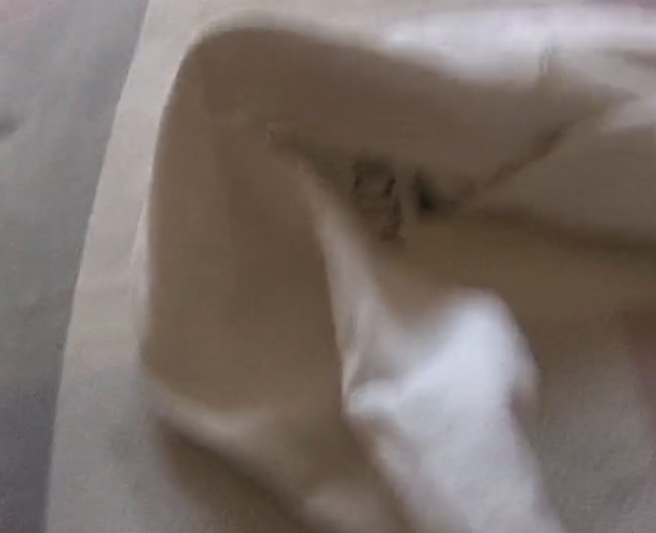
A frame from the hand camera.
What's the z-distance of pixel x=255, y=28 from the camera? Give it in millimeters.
197 millimetres.
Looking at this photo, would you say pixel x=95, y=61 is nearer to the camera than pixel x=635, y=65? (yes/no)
No.
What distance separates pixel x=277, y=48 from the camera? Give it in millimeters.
201 millimetres.
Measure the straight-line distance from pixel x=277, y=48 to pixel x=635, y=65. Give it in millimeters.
114 millimetres.
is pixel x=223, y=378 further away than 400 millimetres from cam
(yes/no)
No.
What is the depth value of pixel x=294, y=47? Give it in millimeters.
201 millimetres.
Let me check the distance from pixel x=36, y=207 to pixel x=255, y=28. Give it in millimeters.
130 millimetres.
